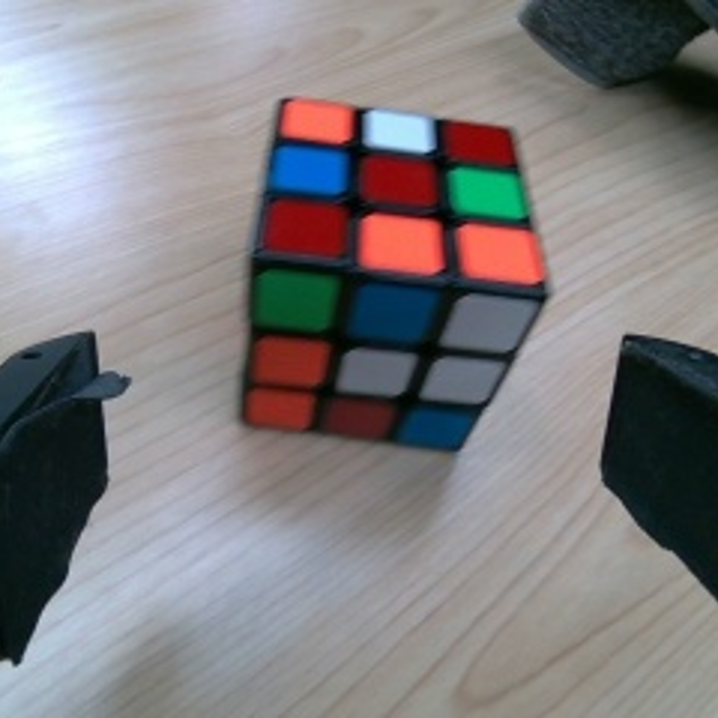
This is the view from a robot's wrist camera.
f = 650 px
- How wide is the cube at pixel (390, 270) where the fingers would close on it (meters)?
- 0.054 metres
